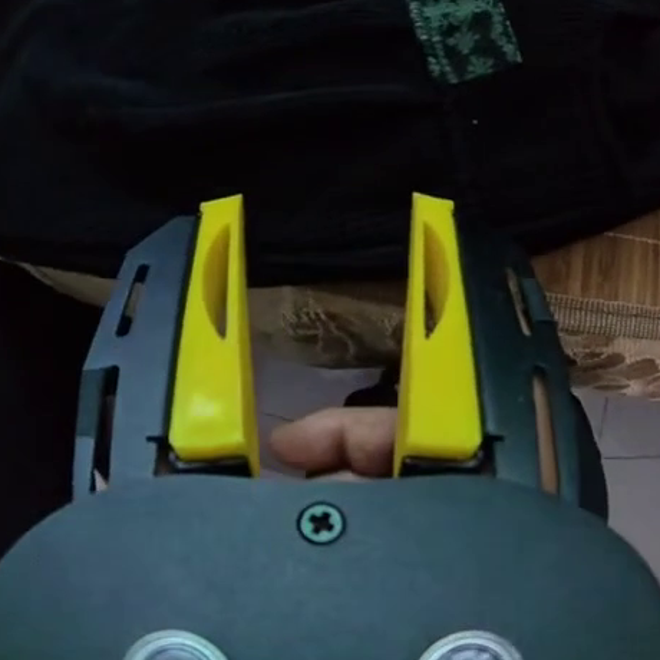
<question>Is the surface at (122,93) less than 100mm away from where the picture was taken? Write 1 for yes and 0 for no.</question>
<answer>0</answer>
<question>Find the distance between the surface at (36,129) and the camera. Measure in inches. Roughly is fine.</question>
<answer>Roughly 9in from the viewpoint.</answer>
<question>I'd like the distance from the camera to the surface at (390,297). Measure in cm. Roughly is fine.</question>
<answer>22cm or so.</answer>
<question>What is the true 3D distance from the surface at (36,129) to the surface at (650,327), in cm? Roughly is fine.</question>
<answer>45cm</answer>
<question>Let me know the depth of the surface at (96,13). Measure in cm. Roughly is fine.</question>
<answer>Estimated at 23cm.</answer>
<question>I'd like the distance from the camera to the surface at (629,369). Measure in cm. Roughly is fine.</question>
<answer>The camera is 23cm from the surface at (629,369).</answer>
